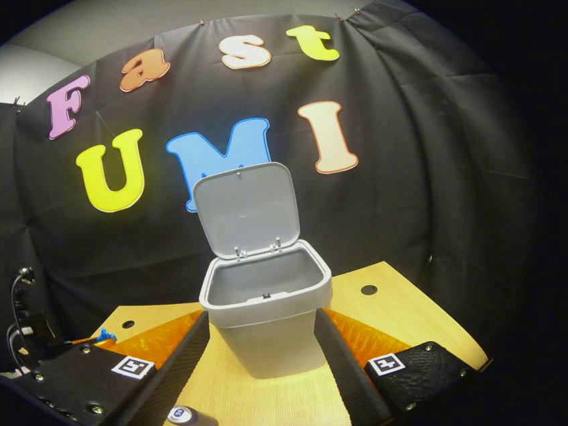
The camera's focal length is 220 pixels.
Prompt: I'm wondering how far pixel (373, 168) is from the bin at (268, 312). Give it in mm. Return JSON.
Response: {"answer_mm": 708}

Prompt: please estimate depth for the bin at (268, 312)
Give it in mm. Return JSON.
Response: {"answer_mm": 273}

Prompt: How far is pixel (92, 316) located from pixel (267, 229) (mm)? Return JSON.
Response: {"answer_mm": 1124}

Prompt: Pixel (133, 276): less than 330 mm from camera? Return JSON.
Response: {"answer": false}

